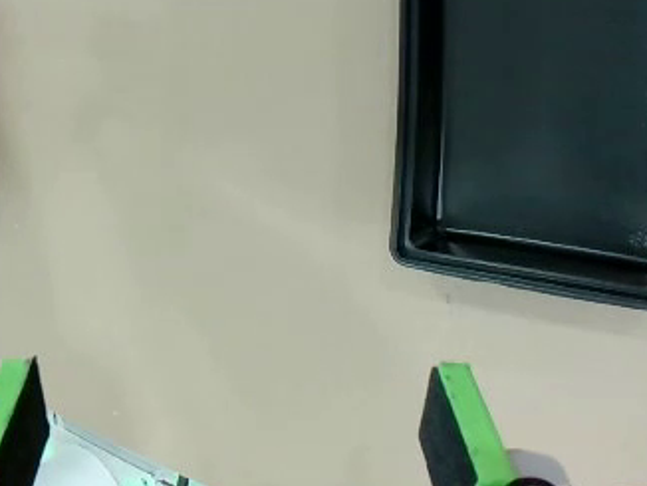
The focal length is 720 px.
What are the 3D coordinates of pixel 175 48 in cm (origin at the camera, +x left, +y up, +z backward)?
(9.3, 12.4, -43.4)

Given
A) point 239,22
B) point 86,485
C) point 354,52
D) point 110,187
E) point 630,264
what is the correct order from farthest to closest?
point 86,485 → point 110,187 → point 239,22 → point 354,52 → point 630,264

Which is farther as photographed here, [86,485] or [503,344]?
[86,485]

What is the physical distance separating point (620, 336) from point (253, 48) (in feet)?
0.845

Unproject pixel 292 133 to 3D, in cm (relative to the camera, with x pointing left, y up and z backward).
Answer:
(1.7, 6.2, -40.2)

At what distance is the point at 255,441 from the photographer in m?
0.467

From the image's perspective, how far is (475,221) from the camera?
0.353 metres

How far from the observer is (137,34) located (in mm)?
449

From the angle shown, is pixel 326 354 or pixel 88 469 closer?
pixel 326 354

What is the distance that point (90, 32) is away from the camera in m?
0.472

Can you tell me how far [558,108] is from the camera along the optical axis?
0.318 meters

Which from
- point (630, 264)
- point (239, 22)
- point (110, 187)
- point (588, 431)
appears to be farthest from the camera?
point (110, 187)

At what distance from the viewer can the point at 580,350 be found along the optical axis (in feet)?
1.111

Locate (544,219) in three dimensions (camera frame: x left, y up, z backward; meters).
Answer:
(-0.108, 0.010, -0.334)

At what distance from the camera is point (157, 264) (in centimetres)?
48.2

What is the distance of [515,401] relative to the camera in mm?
363

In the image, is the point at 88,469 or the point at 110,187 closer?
the point at 110,187

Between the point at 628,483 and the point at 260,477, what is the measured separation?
24.5cm

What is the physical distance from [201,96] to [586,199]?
0.787 feet

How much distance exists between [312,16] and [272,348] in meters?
0.203

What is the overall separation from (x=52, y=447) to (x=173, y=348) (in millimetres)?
424

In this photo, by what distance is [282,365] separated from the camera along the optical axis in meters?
0.441

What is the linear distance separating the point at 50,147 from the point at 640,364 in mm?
439
